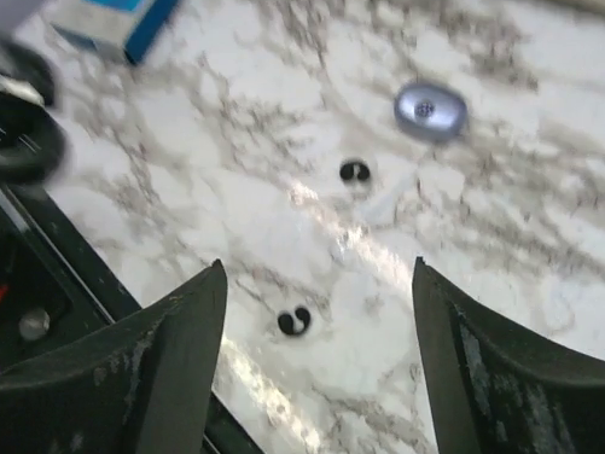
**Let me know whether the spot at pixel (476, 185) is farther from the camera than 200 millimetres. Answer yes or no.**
Yes.

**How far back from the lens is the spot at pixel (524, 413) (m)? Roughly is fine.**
About 0.06 metres.

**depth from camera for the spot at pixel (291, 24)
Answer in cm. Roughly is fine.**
About 49 centimetres.

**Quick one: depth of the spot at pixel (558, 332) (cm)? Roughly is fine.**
About 34 centimetres.

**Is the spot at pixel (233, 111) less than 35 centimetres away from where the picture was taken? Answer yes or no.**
No.

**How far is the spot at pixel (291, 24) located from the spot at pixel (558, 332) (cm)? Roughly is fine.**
About 39 centimetres.

